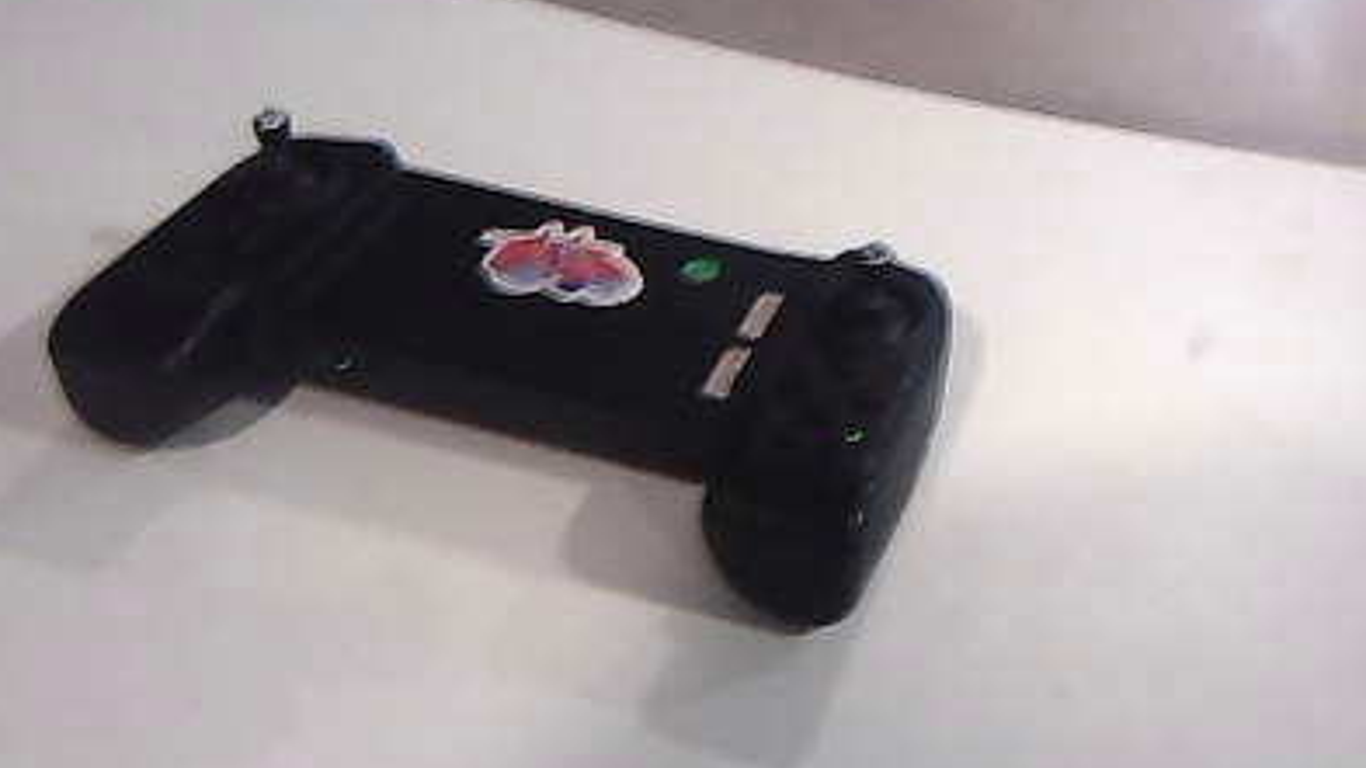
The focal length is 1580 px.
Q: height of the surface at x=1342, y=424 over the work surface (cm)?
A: Its height is 0.0 centimeters.
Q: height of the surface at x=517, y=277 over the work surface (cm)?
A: Its height is 2.8 centimeters.
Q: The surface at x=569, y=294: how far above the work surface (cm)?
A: Its height is 2.8 centimeters.
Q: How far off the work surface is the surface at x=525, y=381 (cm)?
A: Its height is 2.8 centimeters.
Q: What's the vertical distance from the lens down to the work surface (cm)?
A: It's 30.0 centimeters up.
